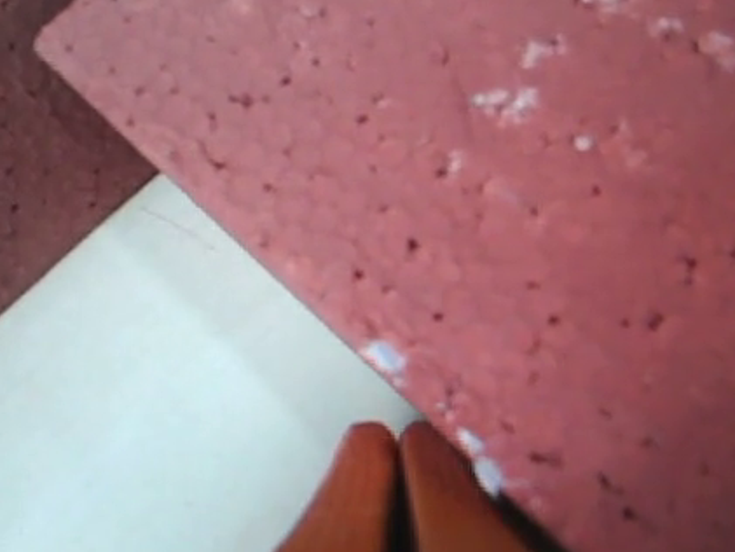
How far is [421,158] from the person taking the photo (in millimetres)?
104

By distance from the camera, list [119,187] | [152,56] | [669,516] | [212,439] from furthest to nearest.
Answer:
[119,187]
[212,439]
[152,56]
[669,516]

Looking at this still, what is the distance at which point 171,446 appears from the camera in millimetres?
141

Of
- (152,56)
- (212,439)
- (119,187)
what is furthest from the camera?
(119,187)

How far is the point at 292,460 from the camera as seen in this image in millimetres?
136

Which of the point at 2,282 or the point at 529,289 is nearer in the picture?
the point at 529,289

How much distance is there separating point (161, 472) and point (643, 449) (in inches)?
3.20

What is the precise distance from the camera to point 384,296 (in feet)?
0.325

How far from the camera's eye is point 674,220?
0.096 metres

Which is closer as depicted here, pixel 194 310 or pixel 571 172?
pixel 571 172

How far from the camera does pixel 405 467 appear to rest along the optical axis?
0.102 metres

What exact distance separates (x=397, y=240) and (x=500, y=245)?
0.040ft

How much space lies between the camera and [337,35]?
112 mm

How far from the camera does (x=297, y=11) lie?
4.51 inches

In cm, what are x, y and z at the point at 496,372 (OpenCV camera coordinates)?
(1.4, 1.1, 9.4)

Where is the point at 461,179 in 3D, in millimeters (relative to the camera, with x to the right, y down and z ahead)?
(11, -12, 102)

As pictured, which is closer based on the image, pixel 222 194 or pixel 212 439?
pixel 222 194

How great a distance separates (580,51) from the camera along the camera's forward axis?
0.105m

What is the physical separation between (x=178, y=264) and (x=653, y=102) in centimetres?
8.8

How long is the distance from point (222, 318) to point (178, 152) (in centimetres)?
4.4

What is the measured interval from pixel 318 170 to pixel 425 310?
0.023 metres

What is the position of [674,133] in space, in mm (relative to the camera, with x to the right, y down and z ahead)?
(36, -16, 99)
